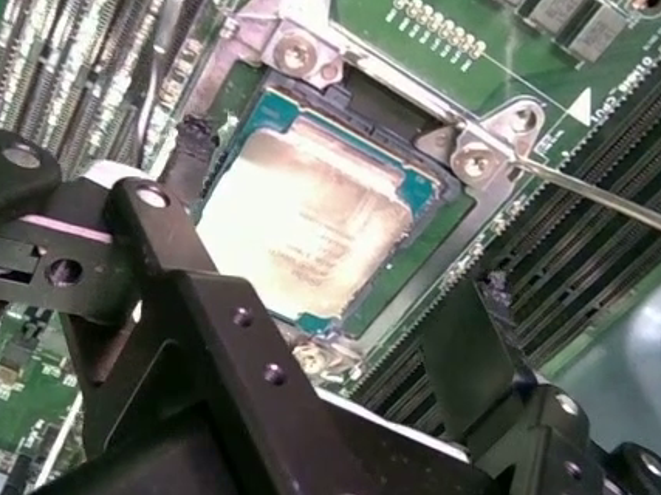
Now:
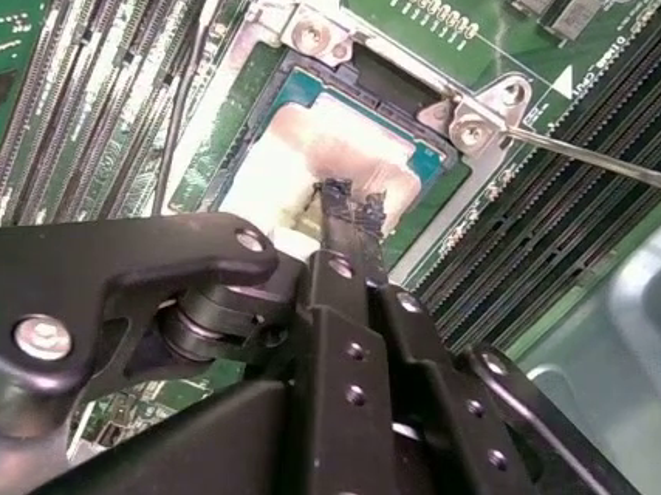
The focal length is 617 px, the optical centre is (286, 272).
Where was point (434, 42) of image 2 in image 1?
[435, 62]
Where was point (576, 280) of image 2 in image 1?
[590, 321]
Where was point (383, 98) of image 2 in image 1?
[377, 123]
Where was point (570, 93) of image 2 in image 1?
[588, 119]
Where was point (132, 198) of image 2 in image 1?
hidden
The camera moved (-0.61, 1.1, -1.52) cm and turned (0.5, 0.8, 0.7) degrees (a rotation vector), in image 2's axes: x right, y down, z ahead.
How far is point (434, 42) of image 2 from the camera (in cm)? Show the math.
In image 1: (435, 62)
Lens distortion: small
Without the rotation = (435, 62) rotated by (-0.5, -0.8, -0.7) degrees = (423, 67)
Disparity in y = 67 - 42 = 25 px
Pixels from centre = 67 - 272 = -205 px
Depth = (focal length * move down - pixels from centre * move ahead) / disparity = (617 * 1.1 - (-205) * (-1.52)) / 25 = (678.7 - 311.6) / 25 = 367.1 / 25 = 14.7 cm
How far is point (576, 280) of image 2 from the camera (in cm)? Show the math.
In image 1: (590, 321)
Lens distortion: small
Without the rotation = (590, 321) rotated by (-0.5, -0.8, -0.7) degrees = (580, 322)
Disparity in y = 322 - 280 = 42 px
Pixels from centre = 322 - 272 = 50 px
Depth = (focal length * move down - pixels from centre * move ahead) / disparity = (617 * 1.1 - 50 * (-1.52)) / 42 = (678.7 - (-76)) / 42 = 754.7 / 42 = 18.0 cm
